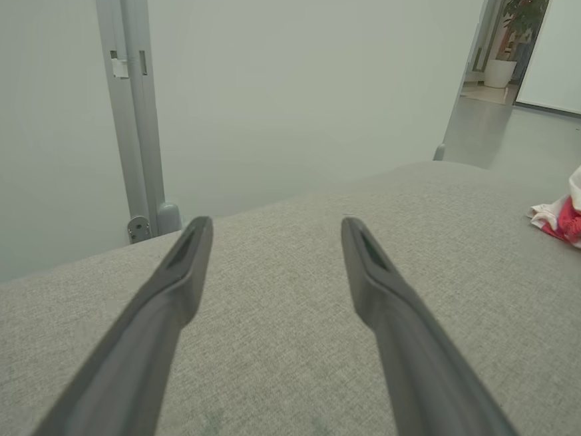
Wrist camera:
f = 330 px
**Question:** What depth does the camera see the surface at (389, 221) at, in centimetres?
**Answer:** Approx. 33.9 centimetres

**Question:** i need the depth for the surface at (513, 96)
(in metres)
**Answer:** Approx. 3.964 metres

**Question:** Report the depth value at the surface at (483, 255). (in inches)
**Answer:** Approx. 11.6 inches

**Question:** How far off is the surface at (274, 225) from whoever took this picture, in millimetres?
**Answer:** Approx. 321 millimetres

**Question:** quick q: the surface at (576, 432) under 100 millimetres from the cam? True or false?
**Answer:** False

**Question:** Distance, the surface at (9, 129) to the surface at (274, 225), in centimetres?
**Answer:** Approx. 36.9 centimetres

